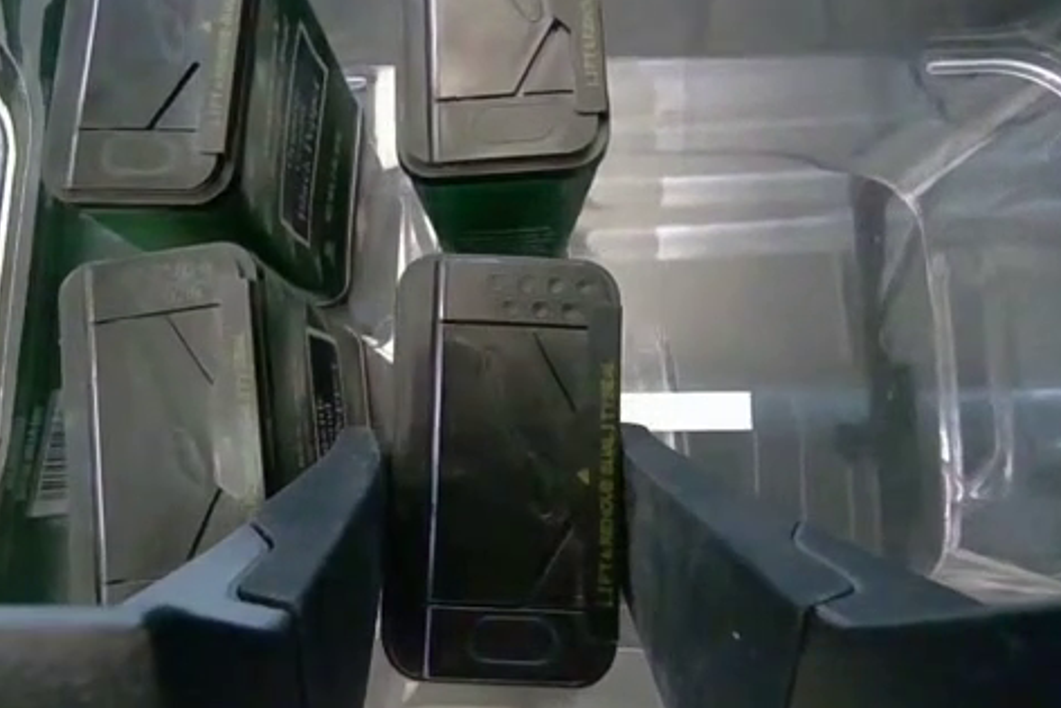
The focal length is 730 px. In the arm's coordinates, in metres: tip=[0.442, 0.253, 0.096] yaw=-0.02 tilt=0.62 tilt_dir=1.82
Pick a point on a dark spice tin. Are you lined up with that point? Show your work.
Dark spice tin: pixel (504, 479)
Going straight down, the gripper lands at: (494, 467)
Gap right in the image ≈ 0.003 m
Gap up in the image ≈ -0.003 m
Image right, in the arm's axes = (cos(yaw), sin(yaw)) = (cos(-0.02), sin(-0.02)) = (1.000, -0.020)
Image up, in the arm's axes = (-sin(yaw), cos(yaw)) = (0.020, 1.000)
Move = gap right × image right + gap up × image up = 0.003 × (1.000, -0.020) + (-0.003) × (0.020, 1.000) = (0.003, -0.003) m
Goal = tip + move = (0.442, 0.253) + (0.003, -0.003) = (0.445, 0.250) m
Distance to move = √(0.003² + (-0.003)²) = 0.004 m
Lined up (within 0.02 m)? 0.004 < 0.02, so yes
